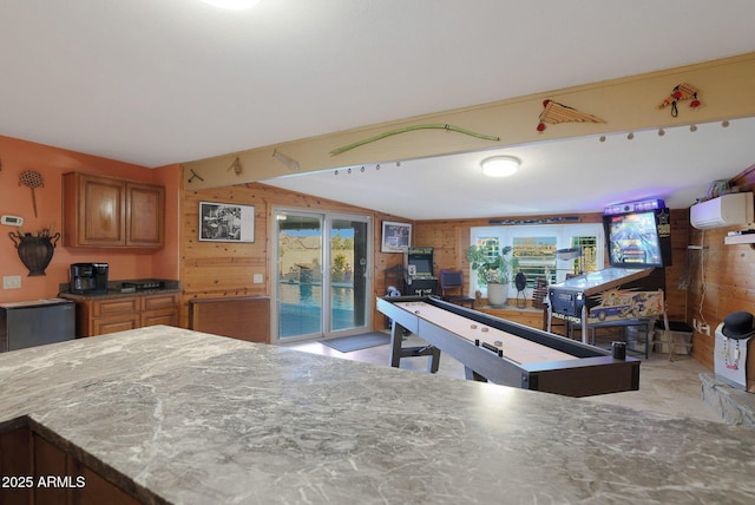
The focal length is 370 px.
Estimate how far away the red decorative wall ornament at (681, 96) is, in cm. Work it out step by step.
Opposite edges: (696, 87), (671, 116)
Physical size ≈ 19.6 cm
Size in the image = √((696 − 671)² + (116 − 87)²) = 38 px
Depth = focal length × physical size ÷ size in the image = 370 × 19.6 ÷ 38 = 190.8 cm
